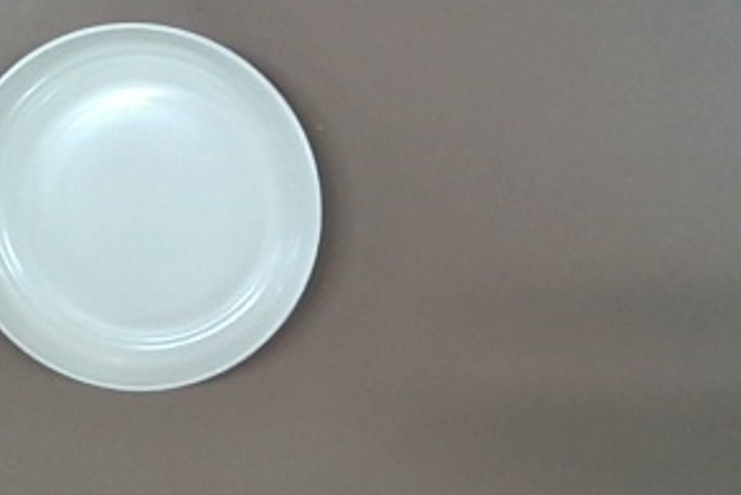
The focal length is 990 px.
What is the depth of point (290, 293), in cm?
53.6
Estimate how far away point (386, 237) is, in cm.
55.1
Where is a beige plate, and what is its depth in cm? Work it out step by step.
Position in the image: (138, 209)
Opposite edges: (137, 24), (137, 392)
Size in the image = 392 - 24 = 368 px
Physical size ≈ 20.1 cm
Distance from the camera = focal length · physical size / size in the image = 990 · 20.1 / 368 = 54.1 cm
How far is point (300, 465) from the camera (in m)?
0.569
